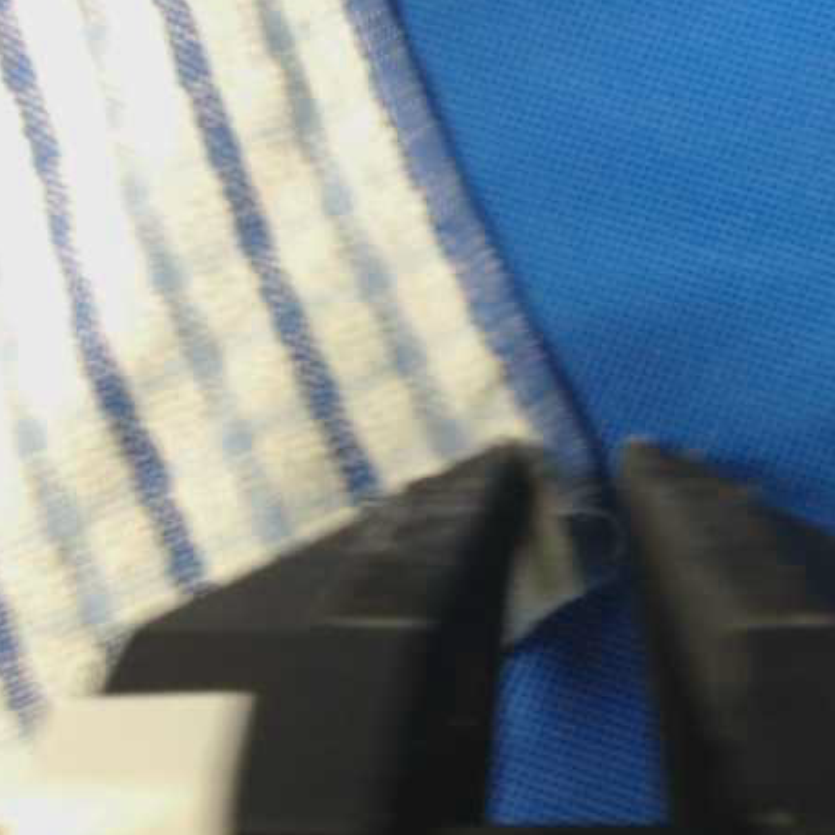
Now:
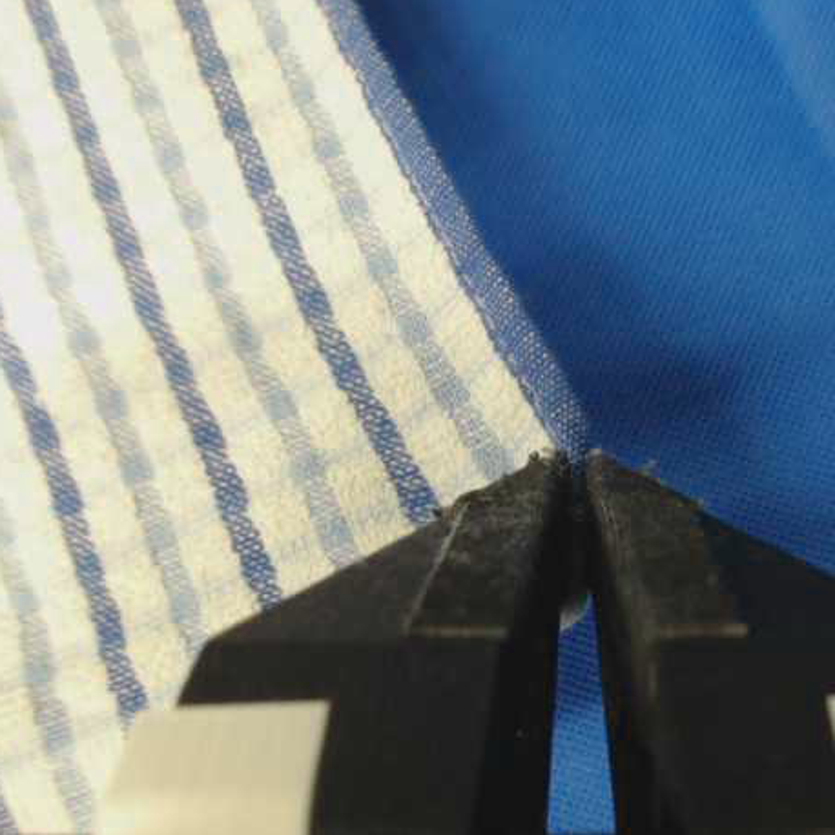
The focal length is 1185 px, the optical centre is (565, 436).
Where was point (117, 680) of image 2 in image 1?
[22, 696]
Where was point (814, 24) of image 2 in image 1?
out of view
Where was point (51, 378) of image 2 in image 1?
out of view
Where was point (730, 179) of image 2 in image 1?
[817, 41]
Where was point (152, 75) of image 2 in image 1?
out of view
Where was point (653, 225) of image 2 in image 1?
[717, 100]
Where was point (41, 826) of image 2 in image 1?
out of view
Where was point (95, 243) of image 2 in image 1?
out of view
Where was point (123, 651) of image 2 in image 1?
[29, 658]
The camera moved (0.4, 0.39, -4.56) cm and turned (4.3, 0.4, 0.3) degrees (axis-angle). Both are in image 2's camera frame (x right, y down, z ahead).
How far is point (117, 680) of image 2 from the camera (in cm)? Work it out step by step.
In image 1: (22, 696)
Lens distortion: small
Corrected for the turn = (22, 696) rotated by (-4.3, -0.4, -0.3) degrees = (3, 795)
Parallax in y = 795 − 680 = 115 px
Pixels from centre = 795 − 436 = 359 px
Depth = (focal length × move down − pixels from centre × move ahead) ÷ parallax = (1185 × 0.39 − 359 × (-4.56)) ÷ 115 = (462.15 − (-1637.04)) ÷ 115 = 2099.19 ÷ 115 = 18.3 cm
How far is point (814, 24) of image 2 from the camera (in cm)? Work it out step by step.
In image 1: out of view, so can't triangulate
Estimated depth ≈ 22.1 cm
